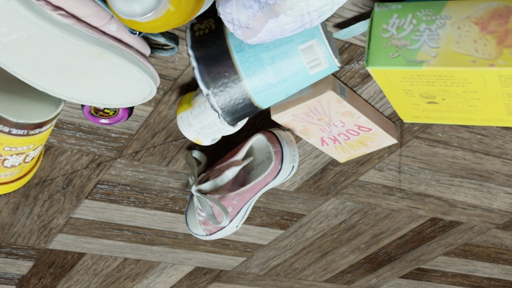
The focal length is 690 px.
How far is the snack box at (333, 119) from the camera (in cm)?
82.6
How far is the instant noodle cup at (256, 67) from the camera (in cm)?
64.9
